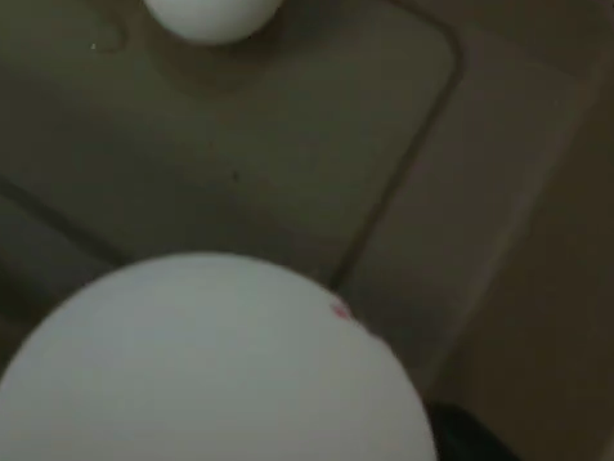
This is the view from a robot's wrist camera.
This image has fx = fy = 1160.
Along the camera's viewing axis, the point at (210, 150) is 0.303 m out.
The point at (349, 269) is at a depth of 0.300 m.
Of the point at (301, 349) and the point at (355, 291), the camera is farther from the point at (355, 291).
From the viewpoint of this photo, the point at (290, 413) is 0.097 m away.
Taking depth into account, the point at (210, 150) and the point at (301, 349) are 0.205 m apart.
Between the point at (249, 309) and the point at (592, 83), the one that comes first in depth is the point at (249, 309).
